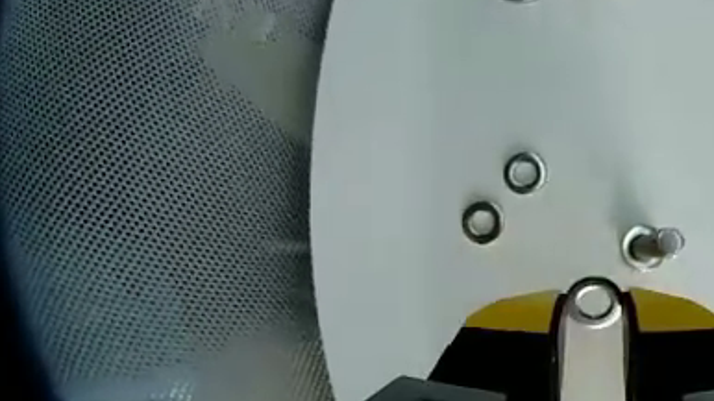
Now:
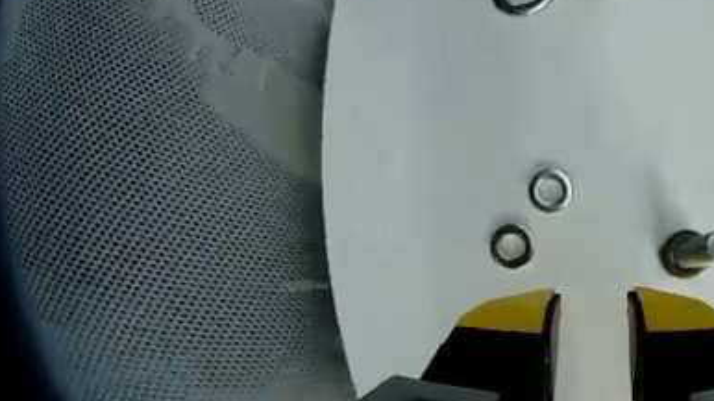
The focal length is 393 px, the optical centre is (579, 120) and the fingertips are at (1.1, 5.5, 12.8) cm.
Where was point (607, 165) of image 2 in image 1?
[582, 153]
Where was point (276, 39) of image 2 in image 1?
[281, 1]
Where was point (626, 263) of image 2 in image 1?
[589, 249]
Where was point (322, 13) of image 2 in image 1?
out of view
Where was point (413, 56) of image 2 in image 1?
[410, 31]
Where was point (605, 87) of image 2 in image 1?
[589, 78]
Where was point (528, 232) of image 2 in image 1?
[499, 211]
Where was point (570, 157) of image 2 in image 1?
[547, 143]
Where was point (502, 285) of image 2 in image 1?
[472, 261]
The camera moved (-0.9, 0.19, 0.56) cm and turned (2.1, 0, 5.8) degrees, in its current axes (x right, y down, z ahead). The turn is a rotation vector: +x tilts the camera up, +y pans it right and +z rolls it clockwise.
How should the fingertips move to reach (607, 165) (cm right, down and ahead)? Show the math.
Same point in image 1: (582, 153)
Lens distortion: small
Without the rotation = (582, 153) rotated by (-2.1, 0, -5.8) degrees = (586, 167)
Parallax in x = 586 - 607 = -21 px
Pixels from centre = 586 - 579 = 7 px
Depth = (focal length * move right - pixels from centre * move ahead) / parallax = (393 * (-0.9) - 7 * 0.56) / (-21) = (-353.7 - 3.92) / (-21) = -357.62 / (-21) = 17.0 cm
Right of the camera = (x - centre x) * depth / focal length = (607 - 579) * 17.0 / 393 = 1.2 cm
Down from the camera = (y - centre y) * depth / focal length = (165 - 120) * 17.0 / 393 = 1.9 cm
From the fingertips = (right, down, depth) - fingertips = (1.2, 1.9, 17.0) - (1.1, 5.5, 12.8) = (0.1, -3.6, 4.2) cm
Between the fingers? no
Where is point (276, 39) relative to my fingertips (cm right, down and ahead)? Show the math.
Same point in image 1: (281, 1)
Lens distortion: too large to triangulate
Estimated depth: about 19.9 cm
Right of the camera: about -20.1 cm
Down from the camera: about -5.4 cm
From the fingertips = (right, down, depth) - fingertips = (-20.1, -5.4, 19.9) - (1.1, 5.5, 12.8) = (-21.2, -10.9, 7.1) cm
Between the fingers? no
